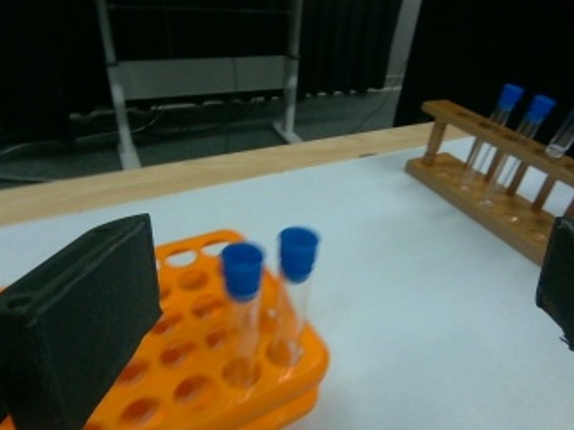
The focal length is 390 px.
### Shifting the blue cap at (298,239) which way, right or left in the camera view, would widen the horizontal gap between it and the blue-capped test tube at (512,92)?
left

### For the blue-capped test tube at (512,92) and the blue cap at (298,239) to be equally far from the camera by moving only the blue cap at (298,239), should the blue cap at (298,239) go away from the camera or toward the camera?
away from the camera

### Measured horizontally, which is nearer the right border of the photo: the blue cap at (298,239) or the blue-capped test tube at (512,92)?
the blue-capped test tube

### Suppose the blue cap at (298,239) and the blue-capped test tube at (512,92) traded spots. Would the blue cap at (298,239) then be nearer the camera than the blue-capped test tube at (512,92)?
no

